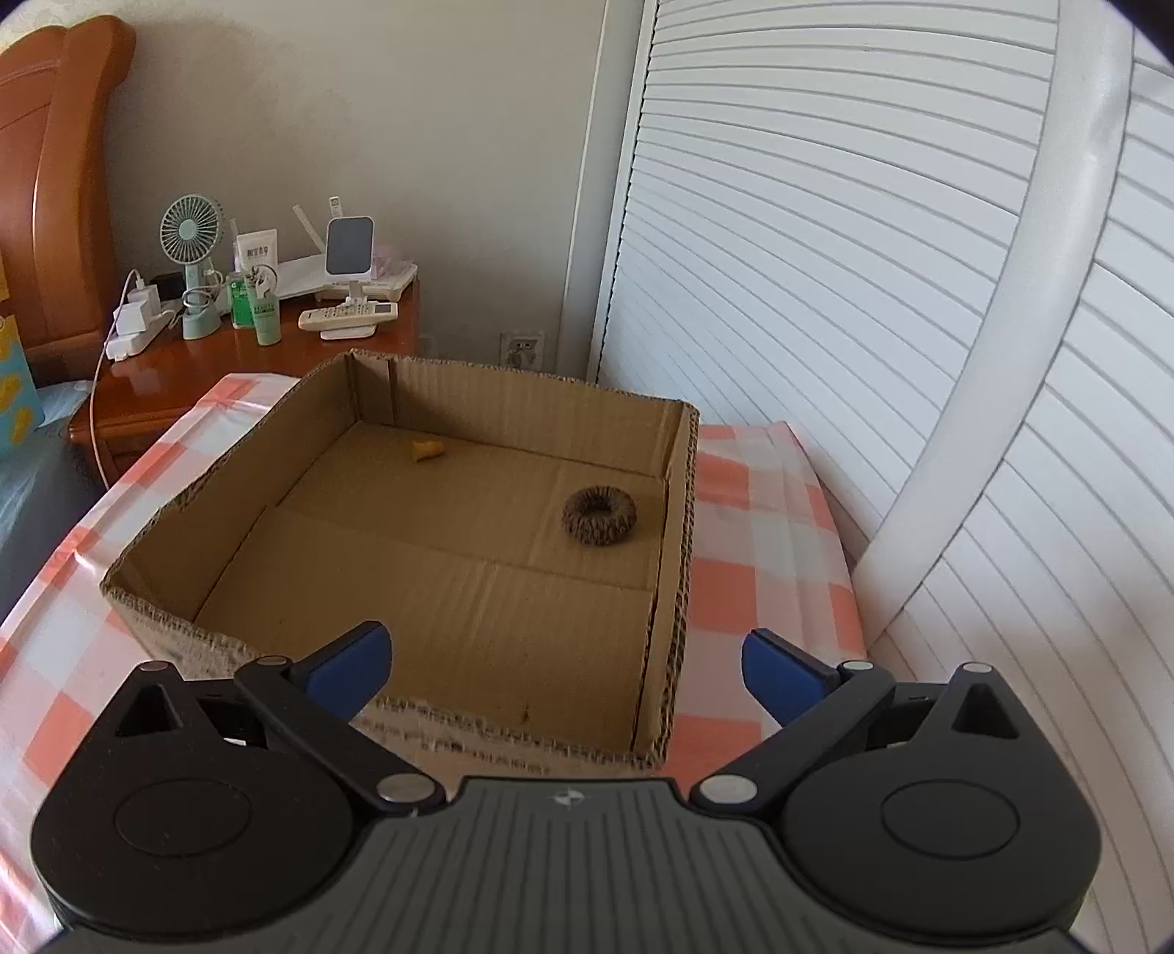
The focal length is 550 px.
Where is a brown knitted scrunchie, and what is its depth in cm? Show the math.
Location: (596, 514)
Opposite edges: (562, 515), (636, 515)
Size in pixels = 636 - 562 = 74 px
Physical size ~ 4.4 cm
Depth = focal length * physical size / size in pixels = 550 * 4.4 / 74 = 32.7 cm
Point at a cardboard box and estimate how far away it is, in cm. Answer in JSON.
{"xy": [540, 647], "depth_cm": 26.9}
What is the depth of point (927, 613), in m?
0.293
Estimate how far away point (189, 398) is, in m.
0.528
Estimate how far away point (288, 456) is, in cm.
32.5
